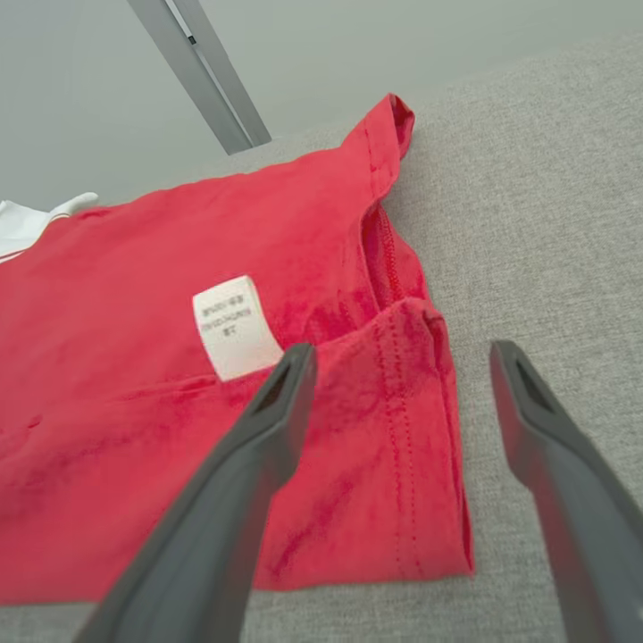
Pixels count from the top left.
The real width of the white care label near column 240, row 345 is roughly 2.3 cm.
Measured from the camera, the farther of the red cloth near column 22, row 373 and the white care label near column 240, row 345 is the red cloth.
